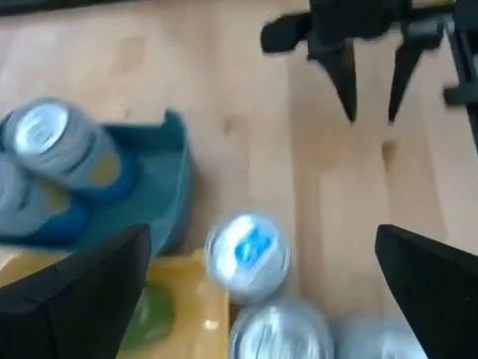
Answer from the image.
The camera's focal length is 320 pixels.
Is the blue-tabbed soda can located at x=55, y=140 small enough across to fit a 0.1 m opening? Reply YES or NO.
YES
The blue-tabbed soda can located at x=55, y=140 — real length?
Approximately 0.13 m.
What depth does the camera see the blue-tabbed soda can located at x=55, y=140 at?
The depth is 0.27 m.
